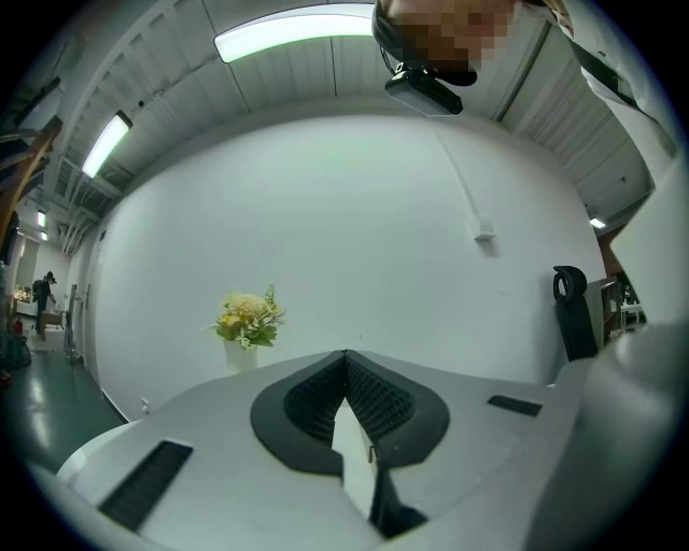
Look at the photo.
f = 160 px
<question>Which lies at the greater depth: the surface at (x=336, y=237) or the surface at (x=387, y=142)?</question>
<answer>the surface at (x=387, y=142)</answer>
<question>How far from the camera would you say the surface at (x=292, y=357) is? Round it. Say it as you would aloud.</question>
<answer>forty-eight centimetres</answer>
<question>The surface at (x=374, y=130) is how far from the camera? Round it. Say it as you would aloud.</question>
<answer>seventy-three centimetres</answer>
<question>Depth-wise, how much farther is the surface at (x=267, y=221) than the surface at (x=451, y=352)? Round it. Say it as you would aloud.</question>
<answer>sixteen centimetres</answer>
